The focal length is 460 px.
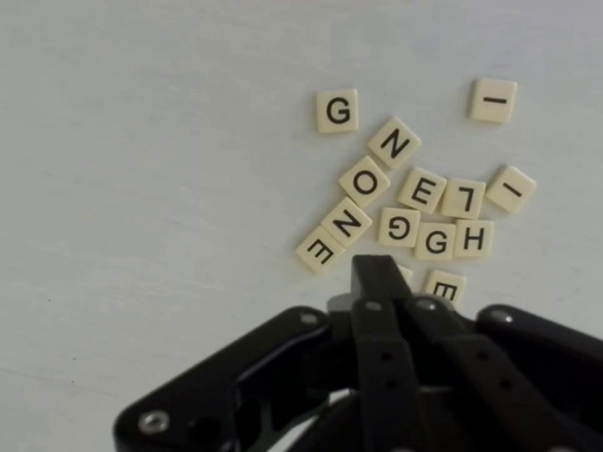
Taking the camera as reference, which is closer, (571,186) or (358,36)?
(358,36)

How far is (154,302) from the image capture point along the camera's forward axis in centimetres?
23.0

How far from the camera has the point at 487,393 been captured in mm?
87

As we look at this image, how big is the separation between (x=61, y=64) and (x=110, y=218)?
71mm

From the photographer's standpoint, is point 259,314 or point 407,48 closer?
point 407,48

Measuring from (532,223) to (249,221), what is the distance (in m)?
0.142

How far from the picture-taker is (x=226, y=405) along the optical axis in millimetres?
90

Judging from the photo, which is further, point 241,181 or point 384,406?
point 241,181

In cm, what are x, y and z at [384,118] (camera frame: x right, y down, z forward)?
(3.9, -5.0, 21.7)

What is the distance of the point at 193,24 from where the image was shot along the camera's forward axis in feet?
0.663

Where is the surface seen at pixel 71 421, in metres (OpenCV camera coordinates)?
(-0.122, 0.104, 0.243)

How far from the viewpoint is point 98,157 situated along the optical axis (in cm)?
21.2

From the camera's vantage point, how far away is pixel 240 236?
22.5cm

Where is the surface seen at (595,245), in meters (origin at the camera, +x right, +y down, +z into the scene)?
(0.150, 0.010, 0.238)

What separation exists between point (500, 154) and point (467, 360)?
0.508ft

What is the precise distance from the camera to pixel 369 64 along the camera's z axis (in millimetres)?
211

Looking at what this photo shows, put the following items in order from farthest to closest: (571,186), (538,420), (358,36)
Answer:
(571,186) > (358,36) > (538,420)

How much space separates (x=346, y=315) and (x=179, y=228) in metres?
0.117

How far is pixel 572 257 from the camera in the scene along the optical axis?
238 millimetres

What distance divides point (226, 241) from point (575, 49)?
0.186 metres

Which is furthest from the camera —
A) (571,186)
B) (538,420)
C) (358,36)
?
(571,186)

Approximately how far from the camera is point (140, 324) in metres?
0.233

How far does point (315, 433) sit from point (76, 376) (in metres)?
0.197
